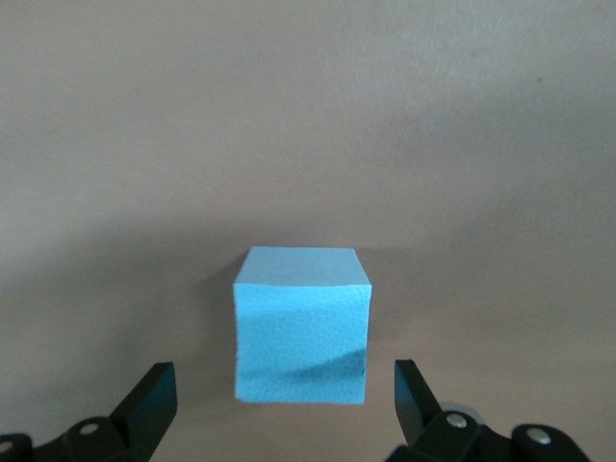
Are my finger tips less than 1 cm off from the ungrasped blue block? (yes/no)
no
